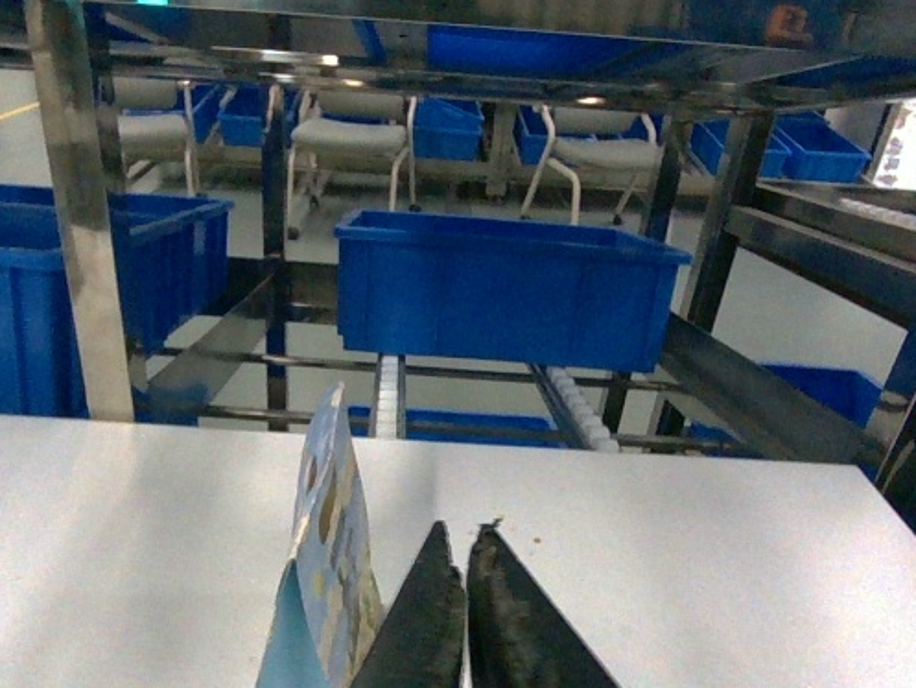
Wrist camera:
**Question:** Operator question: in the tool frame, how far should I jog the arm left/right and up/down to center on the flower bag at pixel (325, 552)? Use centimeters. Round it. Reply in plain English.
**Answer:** The alignment correction needed for the flower bag at pixel (325, 552) in the gripper frame is 4 cm left and 15 cm down.

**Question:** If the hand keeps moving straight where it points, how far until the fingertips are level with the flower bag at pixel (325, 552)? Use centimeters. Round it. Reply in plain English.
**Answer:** Along the tool axis, the flower bag at pixel (325, 552) sits beyond the tool tip by 16 cm.

